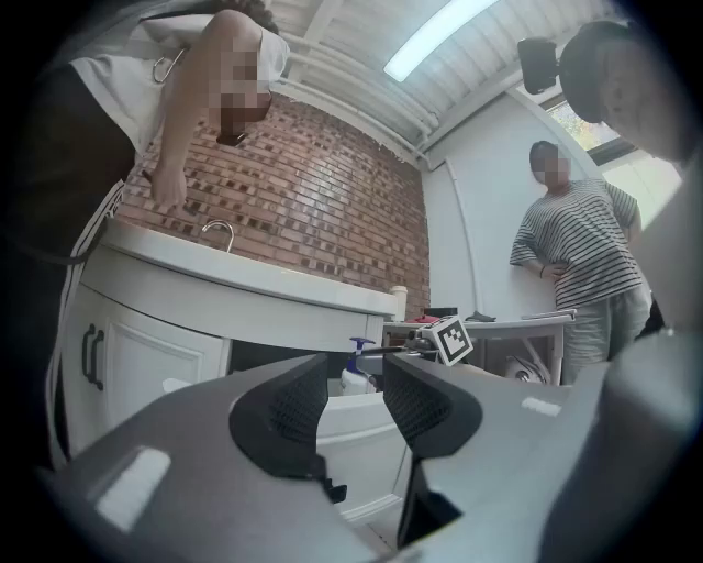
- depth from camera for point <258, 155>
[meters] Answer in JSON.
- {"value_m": 0.78}
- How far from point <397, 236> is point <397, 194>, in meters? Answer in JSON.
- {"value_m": 0.46}
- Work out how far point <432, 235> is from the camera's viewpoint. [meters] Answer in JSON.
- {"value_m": 1.48}
